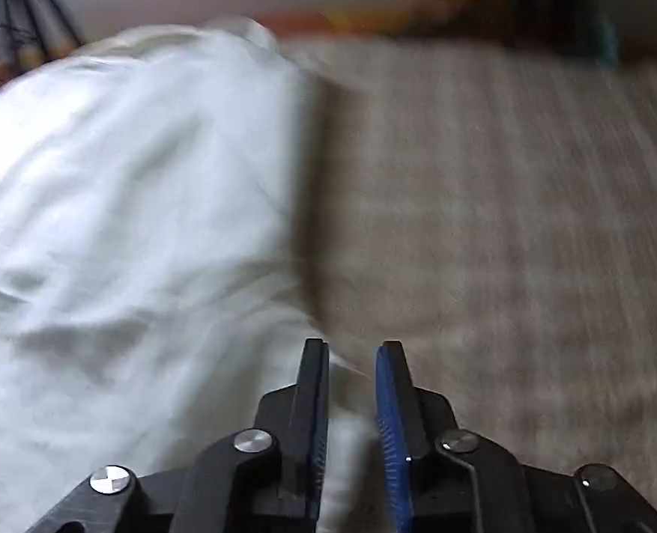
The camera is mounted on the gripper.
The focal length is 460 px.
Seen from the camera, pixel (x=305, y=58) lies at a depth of 296 mm.
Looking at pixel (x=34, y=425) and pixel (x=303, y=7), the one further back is pixel (x=303, y=7).
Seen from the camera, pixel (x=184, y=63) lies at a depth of 274 mm.
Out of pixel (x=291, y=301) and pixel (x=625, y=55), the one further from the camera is pixel (x=625, y=55).
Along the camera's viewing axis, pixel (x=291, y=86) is 246 mm out.
